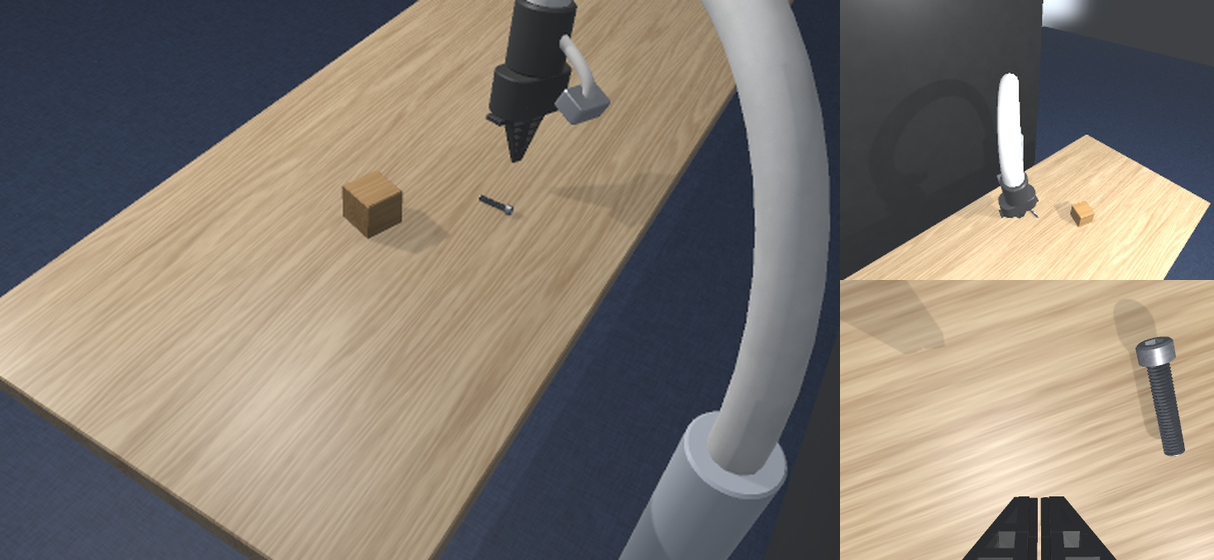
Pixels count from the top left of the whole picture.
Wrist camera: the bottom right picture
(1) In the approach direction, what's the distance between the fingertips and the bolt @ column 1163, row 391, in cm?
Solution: It's 3.5 cm.
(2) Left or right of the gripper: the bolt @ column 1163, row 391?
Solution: Right.
